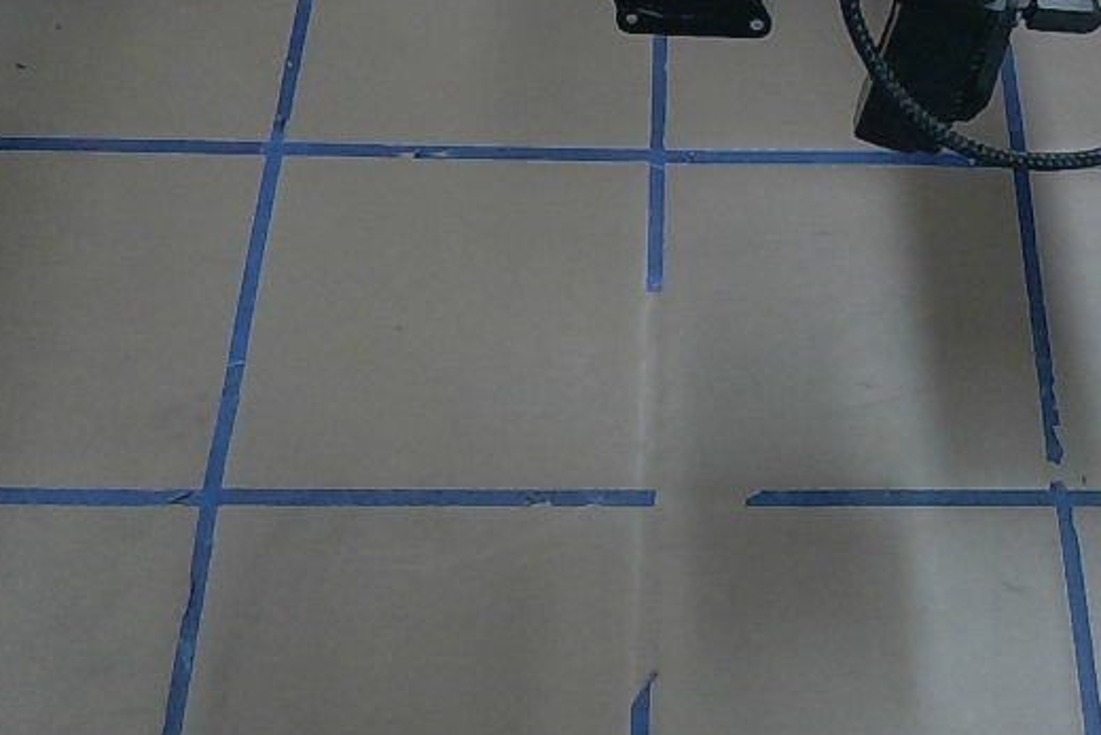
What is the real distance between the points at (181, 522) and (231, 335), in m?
0.12
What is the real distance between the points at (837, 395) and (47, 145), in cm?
53.3
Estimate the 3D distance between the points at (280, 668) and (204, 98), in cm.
39.3
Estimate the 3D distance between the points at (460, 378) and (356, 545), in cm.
11.5
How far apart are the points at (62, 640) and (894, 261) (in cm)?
52.6
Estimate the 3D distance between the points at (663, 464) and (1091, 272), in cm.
30.1
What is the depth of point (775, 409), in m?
0.89
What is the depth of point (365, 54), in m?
1.00
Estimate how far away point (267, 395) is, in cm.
87.1
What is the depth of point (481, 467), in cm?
85.9
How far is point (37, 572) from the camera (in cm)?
81.4
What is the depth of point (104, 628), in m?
0.80
